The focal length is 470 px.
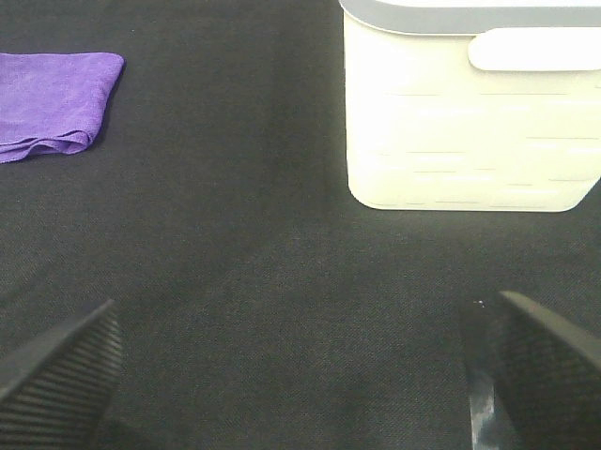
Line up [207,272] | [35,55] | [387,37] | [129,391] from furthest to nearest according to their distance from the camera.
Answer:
[35,55] → [207,272] → [129,391] → [387,37]

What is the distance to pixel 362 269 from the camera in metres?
0.40

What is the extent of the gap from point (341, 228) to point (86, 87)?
1.164 feet

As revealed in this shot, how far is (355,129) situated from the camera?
0.37m

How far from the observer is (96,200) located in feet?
1.49

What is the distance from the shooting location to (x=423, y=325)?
36.6 centimetres

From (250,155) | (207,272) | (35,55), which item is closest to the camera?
(207,272)

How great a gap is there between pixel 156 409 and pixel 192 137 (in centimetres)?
28.6

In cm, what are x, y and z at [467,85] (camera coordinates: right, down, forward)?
(10.7, -7.9, 30.3)

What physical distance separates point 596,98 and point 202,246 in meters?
0.32

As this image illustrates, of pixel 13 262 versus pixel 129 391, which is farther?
pixel 13 262

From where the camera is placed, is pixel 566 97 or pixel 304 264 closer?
pixel 566 97

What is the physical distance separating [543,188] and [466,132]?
0.339ft

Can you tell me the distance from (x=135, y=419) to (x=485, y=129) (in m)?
0.32

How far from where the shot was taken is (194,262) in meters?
0.41

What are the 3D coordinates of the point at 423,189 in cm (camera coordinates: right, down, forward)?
(10.5, -1.6, 40.1)

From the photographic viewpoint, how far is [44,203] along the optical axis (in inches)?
17.74

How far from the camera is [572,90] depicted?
0.30 meters

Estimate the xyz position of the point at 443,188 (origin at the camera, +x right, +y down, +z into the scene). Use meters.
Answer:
(0.121, -0.017, 0.399)

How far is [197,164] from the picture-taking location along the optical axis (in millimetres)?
485

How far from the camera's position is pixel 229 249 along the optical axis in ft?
1.36

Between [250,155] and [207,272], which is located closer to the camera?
[207,272]

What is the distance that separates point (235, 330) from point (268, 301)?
35 mm
